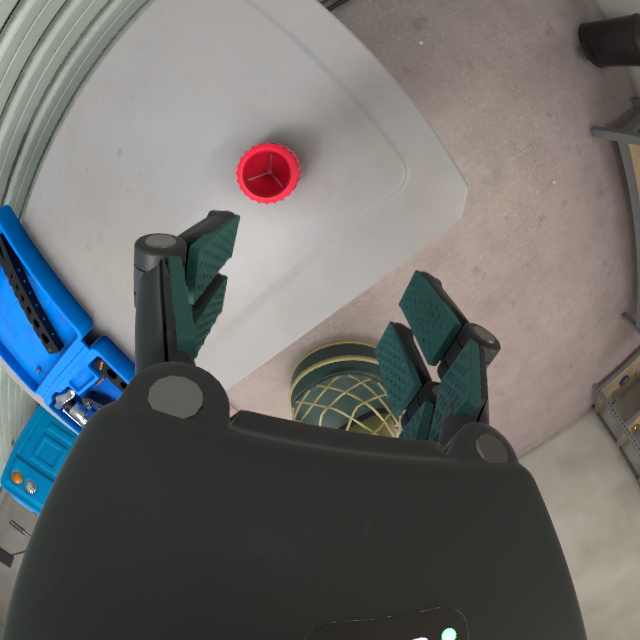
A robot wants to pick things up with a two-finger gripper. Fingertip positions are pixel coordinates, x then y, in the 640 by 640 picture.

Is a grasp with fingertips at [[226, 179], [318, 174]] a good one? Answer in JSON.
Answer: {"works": true}

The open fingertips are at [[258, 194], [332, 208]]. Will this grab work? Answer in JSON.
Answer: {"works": false, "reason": "finger_hits_object"}

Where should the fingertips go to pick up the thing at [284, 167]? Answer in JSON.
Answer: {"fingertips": [[251, 137], [290, 205]]}

